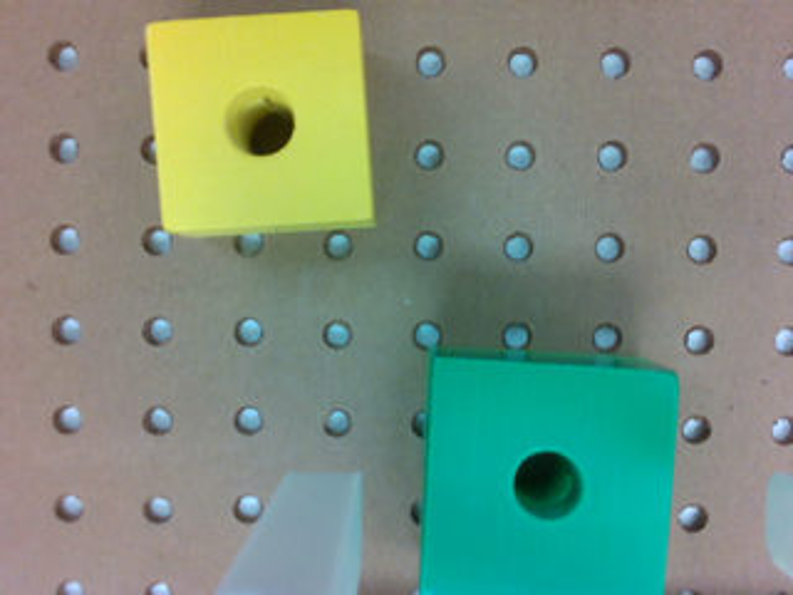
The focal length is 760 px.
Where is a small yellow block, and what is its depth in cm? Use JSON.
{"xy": [261, 95], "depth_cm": 18.7}
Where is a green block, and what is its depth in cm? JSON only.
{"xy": [548, 474], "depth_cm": 20.6}
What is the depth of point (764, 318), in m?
0.214
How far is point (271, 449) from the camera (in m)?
0.216
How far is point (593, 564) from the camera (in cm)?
18.6
